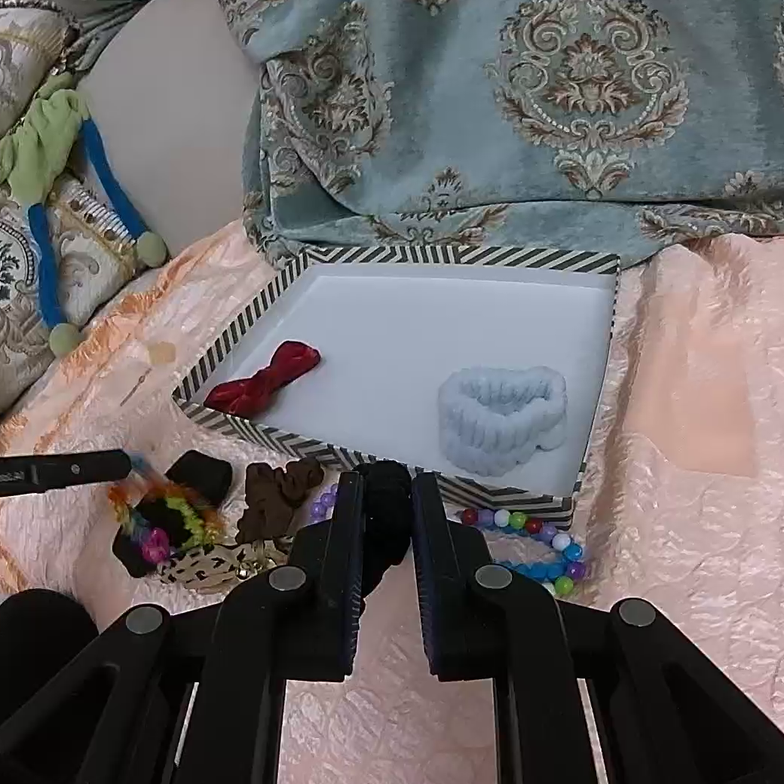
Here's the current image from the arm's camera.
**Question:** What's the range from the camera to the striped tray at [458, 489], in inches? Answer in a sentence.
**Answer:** The range from the camera to the striped tray at [458, 489] is 9.6 inches.

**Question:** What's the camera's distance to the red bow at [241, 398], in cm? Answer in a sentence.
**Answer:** The red bow at [241, 398] has a depth from the camera of 36.4 centimeters.

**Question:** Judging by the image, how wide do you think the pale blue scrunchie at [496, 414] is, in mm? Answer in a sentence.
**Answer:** The real-world width of the pale blue scrunchie at [496, 414] is close to 73 millimeters.

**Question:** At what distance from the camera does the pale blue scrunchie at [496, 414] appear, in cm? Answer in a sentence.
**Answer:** Seen from the camera, the pale blue scrunchie at [496, 414] lies at a depth of 24.3 centimeters.

